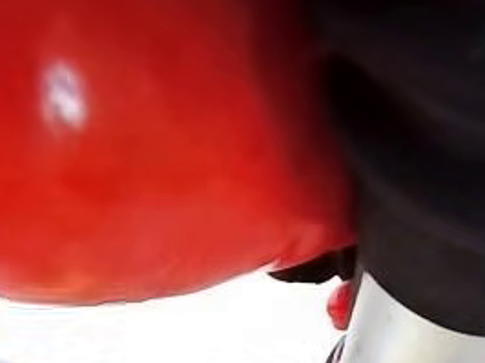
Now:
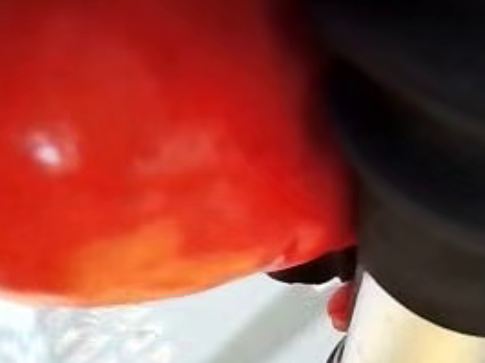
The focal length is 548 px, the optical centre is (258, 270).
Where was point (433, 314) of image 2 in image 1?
on the gripper
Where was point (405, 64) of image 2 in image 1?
on the gripper
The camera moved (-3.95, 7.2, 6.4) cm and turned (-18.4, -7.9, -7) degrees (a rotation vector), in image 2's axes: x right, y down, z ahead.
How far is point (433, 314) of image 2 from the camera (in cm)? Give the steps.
Match in image 1: it moves with the camera, so can't triangulate
Depth by eye ≈ 7.9 cm
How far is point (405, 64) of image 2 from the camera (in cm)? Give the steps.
Match in image 1: it moves with the camera, so can't triangulate
Depth by eye ≈ 5.6 cm
